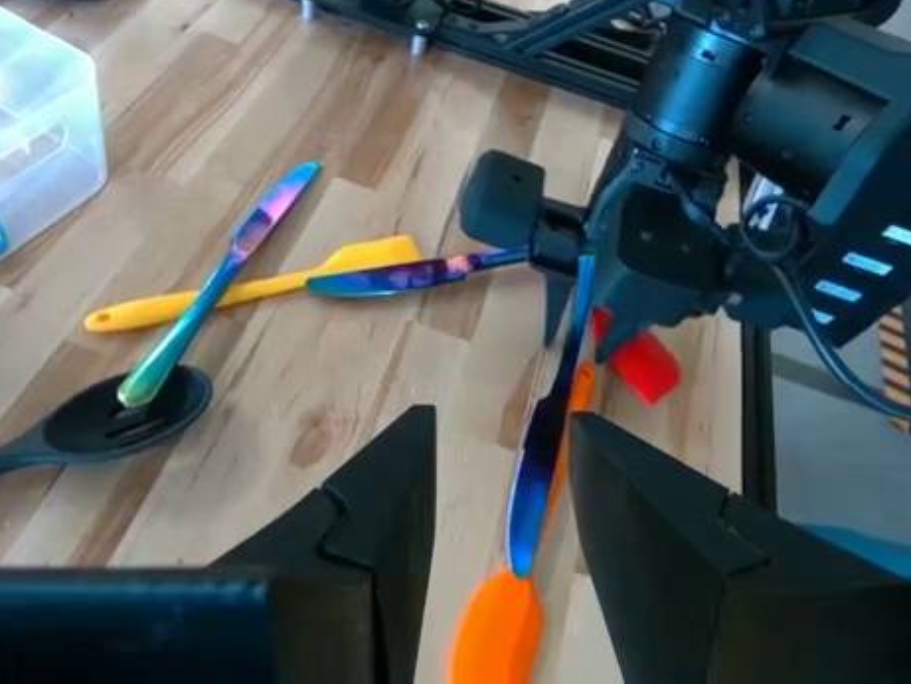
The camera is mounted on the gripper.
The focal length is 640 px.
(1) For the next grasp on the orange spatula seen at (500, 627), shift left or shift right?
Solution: Right.
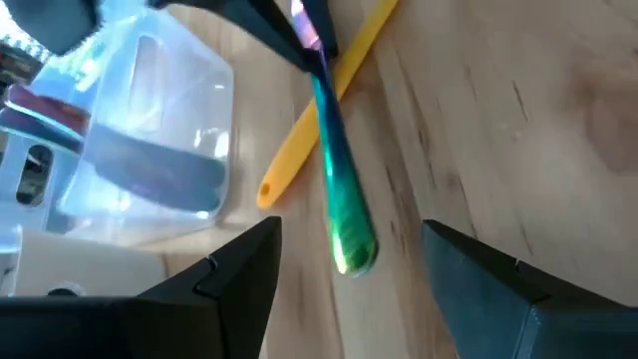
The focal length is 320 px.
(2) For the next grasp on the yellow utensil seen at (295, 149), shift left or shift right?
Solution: Left.
